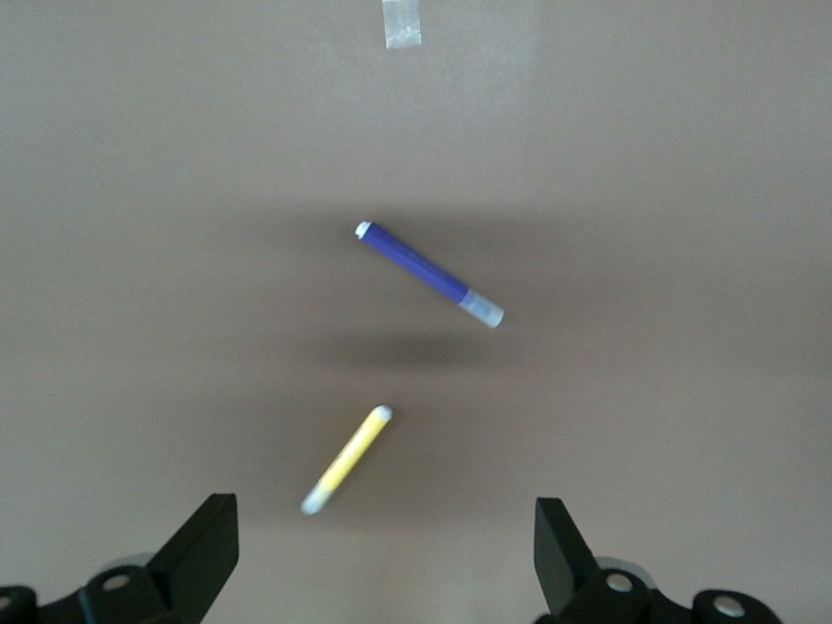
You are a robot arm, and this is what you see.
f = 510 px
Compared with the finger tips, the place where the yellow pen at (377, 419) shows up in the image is higher.
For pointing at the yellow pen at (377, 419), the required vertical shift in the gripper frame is down.
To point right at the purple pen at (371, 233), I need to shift 2.7 centimeters to the left and 10.6 centimeters up.
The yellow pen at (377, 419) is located 27.2 centimeters from the end effector's fingertips.
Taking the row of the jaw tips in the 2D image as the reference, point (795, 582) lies below it.
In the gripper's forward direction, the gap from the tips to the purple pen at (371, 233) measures 22.7 centimeters.
